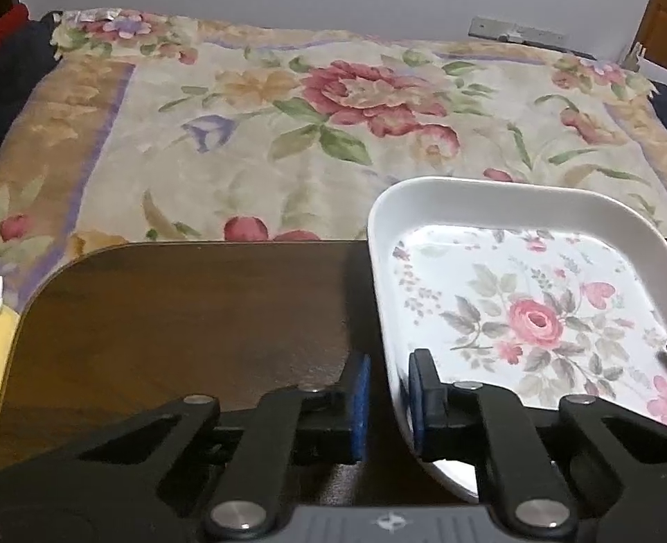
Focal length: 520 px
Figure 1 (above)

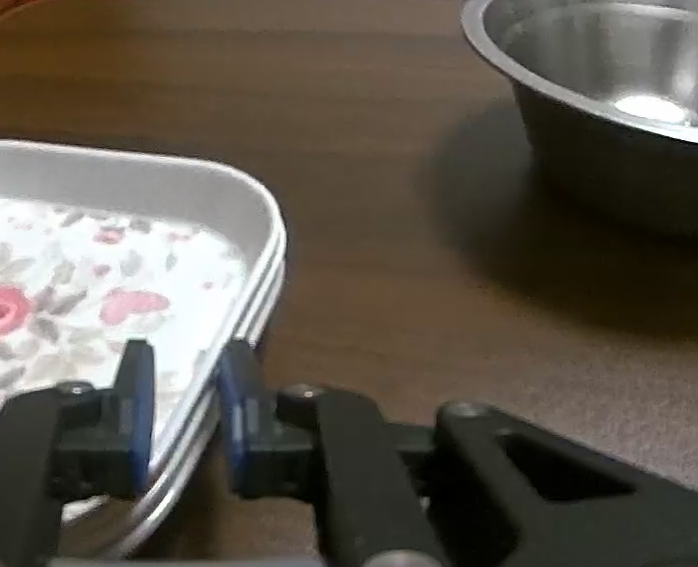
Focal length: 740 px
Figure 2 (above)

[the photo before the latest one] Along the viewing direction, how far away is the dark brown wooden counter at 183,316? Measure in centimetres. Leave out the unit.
18.6
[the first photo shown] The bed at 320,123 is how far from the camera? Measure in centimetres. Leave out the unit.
78.4
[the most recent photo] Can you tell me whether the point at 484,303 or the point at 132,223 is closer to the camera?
point at 132,223
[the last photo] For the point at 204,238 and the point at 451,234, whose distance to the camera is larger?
point at 451,234
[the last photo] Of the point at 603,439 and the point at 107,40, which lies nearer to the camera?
point at 603,439
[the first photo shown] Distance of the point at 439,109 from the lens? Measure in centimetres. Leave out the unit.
87.6
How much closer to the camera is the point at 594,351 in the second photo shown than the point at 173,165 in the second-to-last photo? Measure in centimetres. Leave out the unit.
44.4
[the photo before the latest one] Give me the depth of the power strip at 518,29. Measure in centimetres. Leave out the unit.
179.6
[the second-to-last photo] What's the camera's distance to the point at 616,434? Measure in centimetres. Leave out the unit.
8.1
